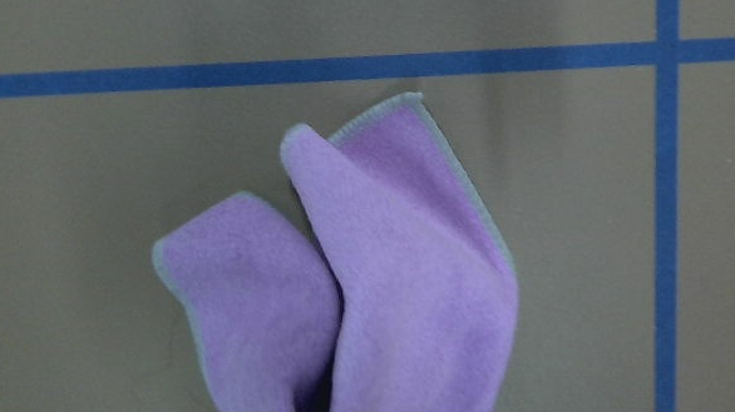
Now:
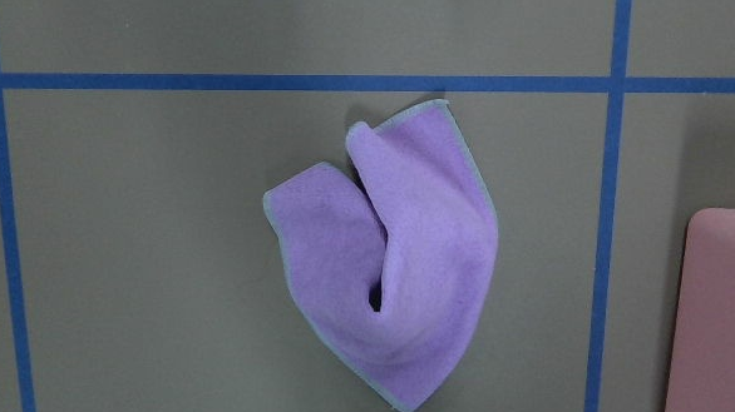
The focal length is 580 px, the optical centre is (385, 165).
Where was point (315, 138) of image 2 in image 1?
[230, 157]
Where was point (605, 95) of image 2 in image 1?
[650, 69]
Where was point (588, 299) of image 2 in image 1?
[649, 373]
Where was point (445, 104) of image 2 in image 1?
[419, 99]
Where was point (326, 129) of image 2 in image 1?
[246, 143]
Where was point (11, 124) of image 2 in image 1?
out of view
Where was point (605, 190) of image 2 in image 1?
[661, 210]
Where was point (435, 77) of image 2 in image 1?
[401, 56]
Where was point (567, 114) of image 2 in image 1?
[597, 100]
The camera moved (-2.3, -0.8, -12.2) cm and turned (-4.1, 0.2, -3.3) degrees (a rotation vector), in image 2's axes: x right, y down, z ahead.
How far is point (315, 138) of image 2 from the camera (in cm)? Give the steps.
Same point in image 1: (230, 157)
Lens distortion: small
Corrected for the turn = (230, 157) rotated by (4.1, -0.2, 3.3) degrees = (229, 106)
Shift in x = 229 - 315 = -86 px
Pixels from centre = 229 - 385 = -156 px
Depth = (focal length * move right - pixels from centre * move ahead) / shift = (580 * (-2.3) - (-156) * (-12.2)) / (-86) = (-1334 - 1903.2) / (-86) = -3237.2 / (-86) = 37.6 cm
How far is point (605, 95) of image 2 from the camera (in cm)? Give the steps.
Same point in image 1: (650, 69)
Lens distortion: small
Corrected for the turn = (650, 69) rotated by (4.1, -0.2, 3.3) degrees = (657, 42)
Shift in y = 42 - 95 = -53 px
Pixels from centre = 42 - 165 = -123 px
Depth = (focal length * move down - pixels from centre * move ahead) / shift = (580 * (-0.8) - (-123) * (-12.2)) / (-53) = (-464 - 1500.6) / (-53) = -1964.6 / (-53) = 37.1 cm
